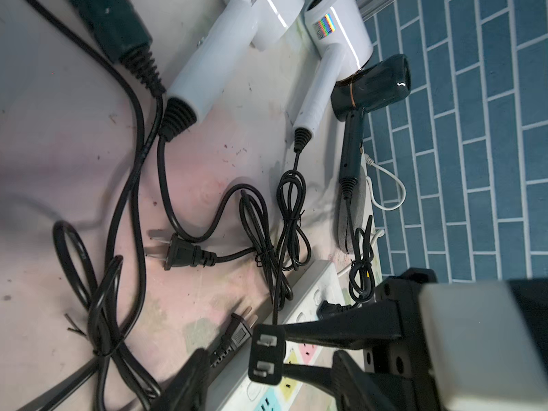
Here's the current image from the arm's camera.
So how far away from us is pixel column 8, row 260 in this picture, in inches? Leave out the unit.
4.8

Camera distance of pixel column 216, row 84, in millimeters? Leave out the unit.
200

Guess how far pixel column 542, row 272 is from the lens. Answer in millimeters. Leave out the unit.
434

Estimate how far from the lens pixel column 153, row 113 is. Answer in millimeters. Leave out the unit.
188

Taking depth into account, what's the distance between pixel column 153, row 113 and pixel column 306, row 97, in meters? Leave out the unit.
0.215

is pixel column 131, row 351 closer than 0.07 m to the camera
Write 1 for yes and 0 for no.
0

